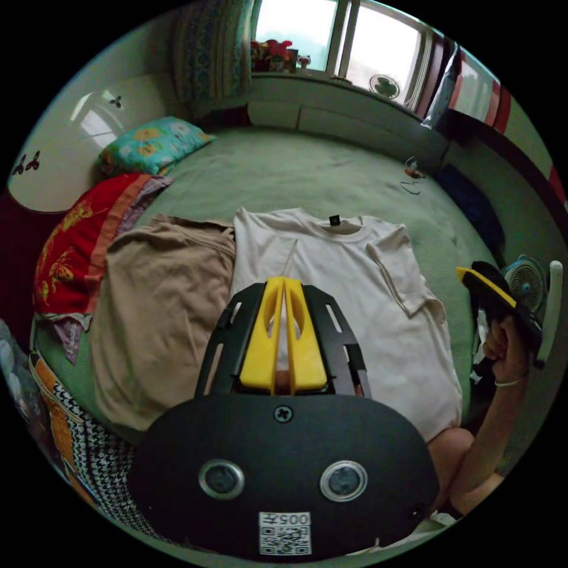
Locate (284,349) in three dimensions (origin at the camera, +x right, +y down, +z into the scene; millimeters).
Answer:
(-4, 98, 255)

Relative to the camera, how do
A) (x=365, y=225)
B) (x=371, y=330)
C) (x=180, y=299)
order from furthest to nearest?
(x=365, y=225)
(x=371, y=330)
(x=180, y=299)

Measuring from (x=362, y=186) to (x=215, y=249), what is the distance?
633 mm

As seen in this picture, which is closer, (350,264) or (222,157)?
(350,264)

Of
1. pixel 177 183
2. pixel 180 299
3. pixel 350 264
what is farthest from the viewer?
pixel 177 183

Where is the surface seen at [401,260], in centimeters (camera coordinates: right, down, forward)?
(29.8, -7.3, 36.8)

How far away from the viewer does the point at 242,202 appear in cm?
42.1

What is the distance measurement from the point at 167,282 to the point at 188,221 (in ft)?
0.427

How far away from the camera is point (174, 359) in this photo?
7.61 inches

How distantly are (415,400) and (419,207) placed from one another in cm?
76.1

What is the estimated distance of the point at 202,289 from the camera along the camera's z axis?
24.0 cm

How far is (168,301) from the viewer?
21.6 centimetres

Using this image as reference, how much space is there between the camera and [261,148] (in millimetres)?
669

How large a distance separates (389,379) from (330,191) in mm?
553

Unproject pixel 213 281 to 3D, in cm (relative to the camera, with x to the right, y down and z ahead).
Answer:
(-11.7, -1.1, 25.2)

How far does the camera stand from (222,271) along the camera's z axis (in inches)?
10.39

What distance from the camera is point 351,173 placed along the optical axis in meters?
0.619

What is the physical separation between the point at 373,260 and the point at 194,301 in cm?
38.1

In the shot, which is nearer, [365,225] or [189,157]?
[365,225]

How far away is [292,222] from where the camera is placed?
1.215 ft

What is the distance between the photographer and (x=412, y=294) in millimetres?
329

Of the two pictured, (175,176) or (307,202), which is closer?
(307,202)

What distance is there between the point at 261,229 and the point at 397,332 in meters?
0.370
